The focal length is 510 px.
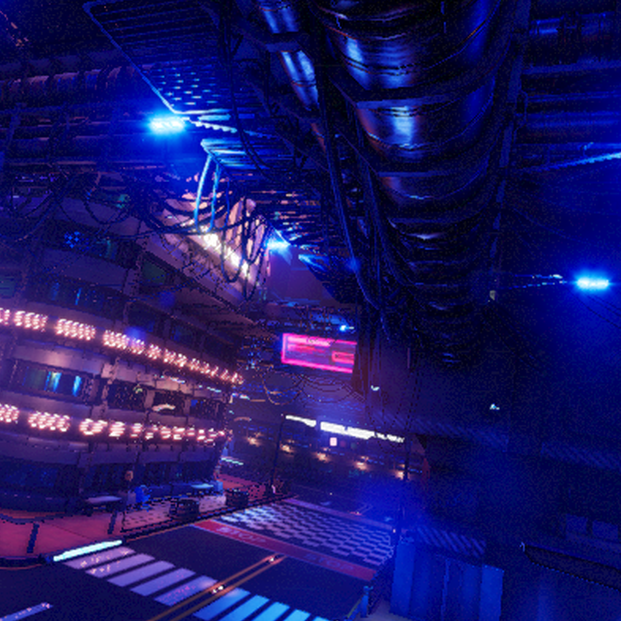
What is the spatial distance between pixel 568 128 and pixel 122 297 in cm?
2296

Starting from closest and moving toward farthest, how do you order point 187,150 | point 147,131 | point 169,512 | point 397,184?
point 397,184
point 187,150
point 147,131
point 169,512

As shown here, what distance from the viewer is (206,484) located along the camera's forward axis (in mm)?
38155

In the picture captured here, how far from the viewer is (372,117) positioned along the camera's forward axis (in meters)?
6.10

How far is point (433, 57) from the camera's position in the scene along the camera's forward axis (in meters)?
4.93

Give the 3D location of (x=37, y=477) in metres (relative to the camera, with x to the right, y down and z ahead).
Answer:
(-13.95, 8.47, 24.58)

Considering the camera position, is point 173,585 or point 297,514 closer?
point 173,585

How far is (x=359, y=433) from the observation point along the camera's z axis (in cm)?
2871

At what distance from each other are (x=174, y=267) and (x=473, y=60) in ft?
95.1

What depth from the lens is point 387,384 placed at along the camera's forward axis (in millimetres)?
23465

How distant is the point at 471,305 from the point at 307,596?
580 inches

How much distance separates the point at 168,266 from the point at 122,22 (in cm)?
1692

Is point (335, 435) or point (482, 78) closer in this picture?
point (482, 78)

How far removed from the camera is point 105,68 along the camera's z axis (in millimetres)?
18028

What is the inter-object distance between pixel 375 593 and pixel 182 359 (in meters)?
17.4

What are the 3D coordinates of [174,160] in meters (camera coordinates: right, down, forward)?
(-4.42, -4.83, 15.69)

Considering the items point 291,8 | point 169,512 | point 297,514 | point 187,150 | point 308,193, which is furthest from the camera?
point 297,514

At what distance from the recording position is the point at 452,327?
52.2 ft

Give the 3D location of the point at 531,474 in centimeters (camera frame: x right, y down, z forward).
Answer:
(936, 704, 2321)

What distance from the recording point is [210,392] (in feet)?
127

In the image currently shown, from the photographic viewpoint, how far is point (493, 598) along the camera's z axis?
67.7 feet

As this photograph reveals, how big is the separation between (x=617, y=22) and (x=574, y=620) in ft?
64.7
